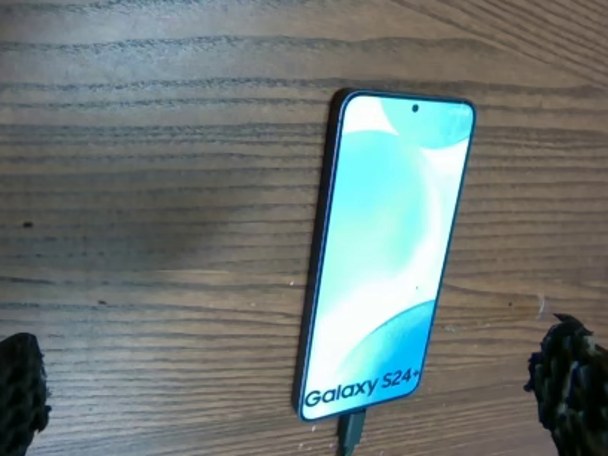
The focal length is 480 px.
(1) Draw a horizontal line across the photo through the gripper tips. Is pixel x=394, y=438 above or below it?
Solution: below
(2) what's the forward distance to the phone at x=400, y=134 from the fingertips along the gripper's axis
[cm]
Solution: 12
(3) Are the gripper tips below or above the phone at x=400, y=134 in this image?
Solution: below
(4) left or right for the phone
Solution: right
